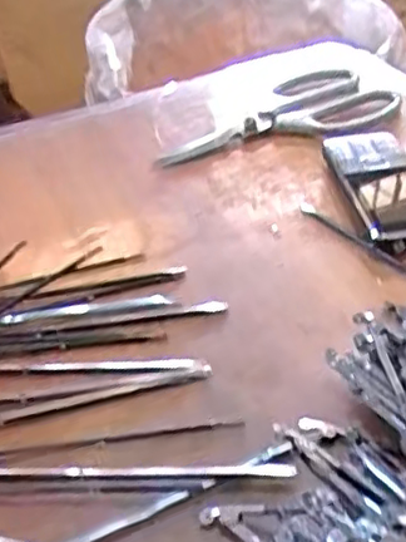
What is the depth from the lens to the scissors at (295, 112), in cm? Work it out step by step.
Edge pixels: (159, 156), (397, 111)
Physical size across the line of sight ≈ 18.2 cm
Size in the image = √((397 − 159)² + (156 − 111)²) = 242 px
Focal length ≈ 750 px
Distance from the camera = focal length × physical size ÷ size in the image = 750 × 18.2 ÷ 242 = 56.4 cm
